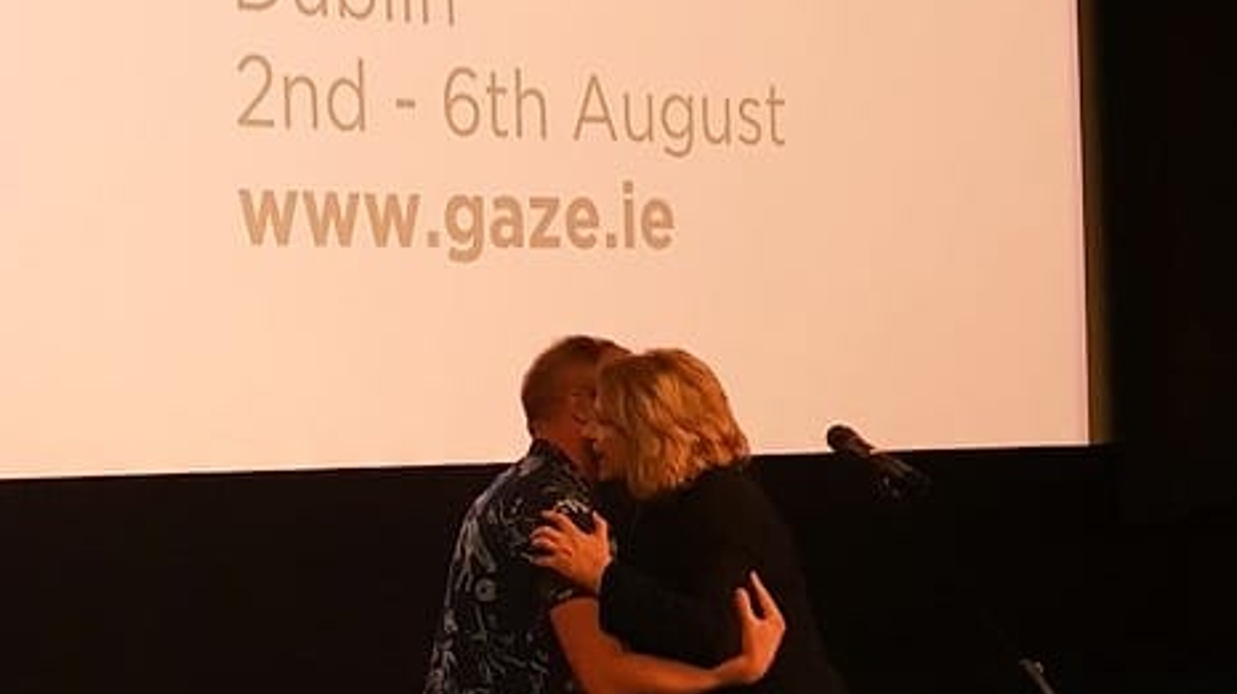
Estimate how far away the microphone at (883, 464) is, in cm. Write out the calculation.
Opposite edges: (829, 425), (923, 494)
Real size parallel to the image plane ≈ 13.1 cm
Apparent size = √((923 - 829)² + (494 - 425)²) = 117 px
Focal length ≈ 2600 px
Distance from the camera = focal length × real size / apparent size = 2600 × 13.1 / 117 = 291.1 cm
